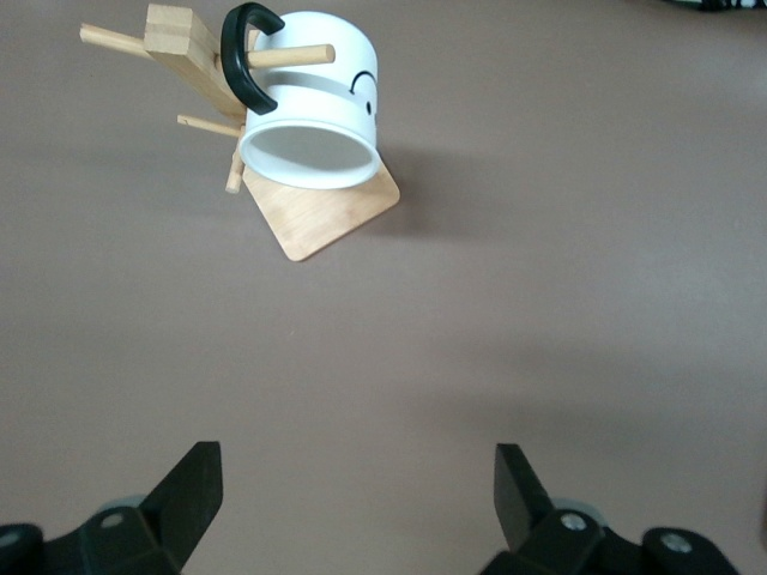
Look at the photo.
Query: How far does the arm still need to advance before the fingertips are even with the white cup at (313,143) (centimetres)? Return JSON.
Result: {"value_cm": 15.8}
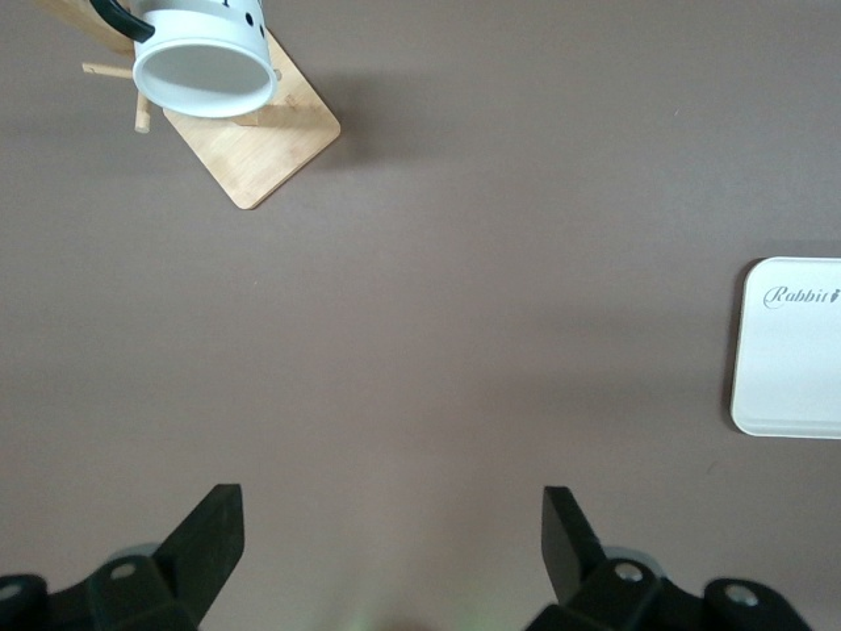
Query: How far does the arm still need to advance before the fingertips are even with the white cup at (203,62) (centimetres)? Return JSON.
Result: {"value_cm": 20.4}
